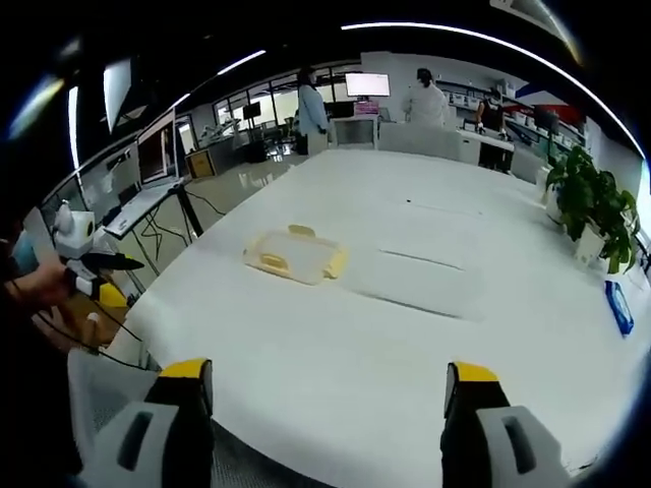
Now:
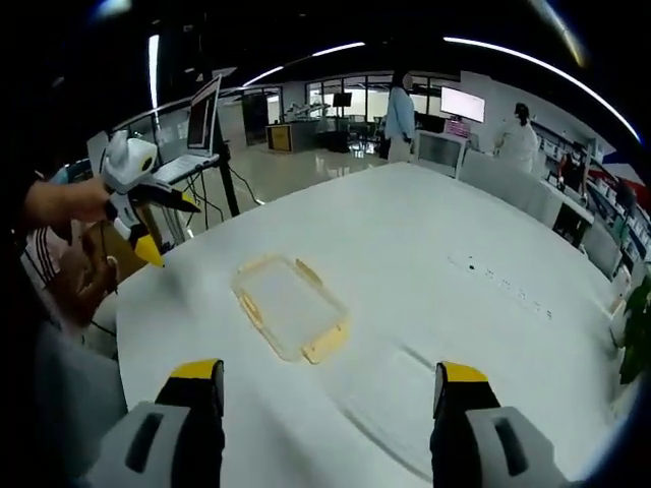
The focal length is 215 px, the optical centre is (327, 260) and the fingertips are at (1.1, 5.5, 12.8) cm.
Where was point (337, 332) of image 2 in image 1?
[340, 255]
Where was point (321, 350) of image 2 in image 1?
[336, 266]
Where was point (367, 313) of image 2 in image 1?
[353, 241]
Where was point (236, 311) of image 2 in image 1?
[258, 274]
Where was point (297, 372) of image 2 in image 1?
[324, 288]
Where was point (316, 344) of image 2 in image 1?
[332, 263]
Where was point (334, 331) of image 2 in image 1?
[338, 255]
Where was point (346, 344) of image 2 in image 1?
[349, 260]
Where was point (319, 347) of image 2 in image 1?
[334, 265]
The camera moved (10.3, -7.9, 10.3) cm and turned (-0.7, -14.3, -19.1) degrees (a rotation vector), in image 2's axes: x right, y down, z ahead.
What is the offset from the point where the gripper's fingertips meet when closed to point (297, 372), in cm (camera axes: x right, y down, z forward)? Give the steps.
In image 1: (324, 288)
Lens distortion: too large to triangulate
Estimated depth ≈ 21.8 cm
Right of the camera ≈ -3.4 cm
Down from the camera ≈ 12.7 cm
Offset = (right, down, depth) - fingertips = (-3.4, 12.7, 21.8) - (1.1, 5.5, 12.8) = (-4.5, 7.2, 9.0) cm
Would closing now pinch that exact spot? no
